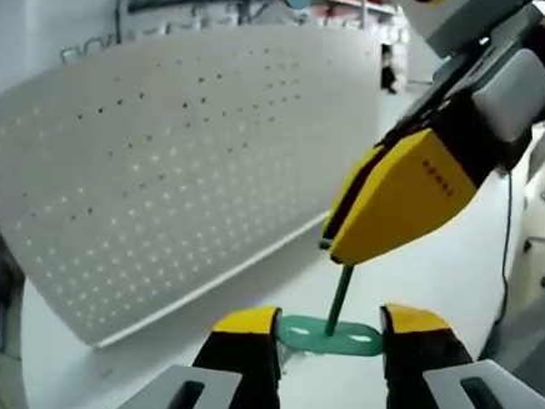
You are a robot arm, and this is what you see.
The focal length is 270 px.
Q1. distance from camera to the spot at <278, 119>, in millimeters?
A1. I'd estimate 389 millimeters.

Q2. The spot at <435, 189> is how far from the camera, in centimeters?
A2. Maybe 6.7 centimeters.

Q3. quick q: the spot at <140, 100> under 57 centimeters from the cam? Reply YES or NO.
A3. YES

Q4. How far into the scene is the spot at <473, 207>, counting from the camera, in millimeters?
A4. The depth is 481 millimeters.

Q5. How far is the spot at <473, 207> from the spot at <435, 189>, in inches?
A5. About 22.8 inches, straight-line.

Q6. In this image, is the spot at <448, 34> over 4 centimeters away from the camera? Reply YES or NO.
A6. YES

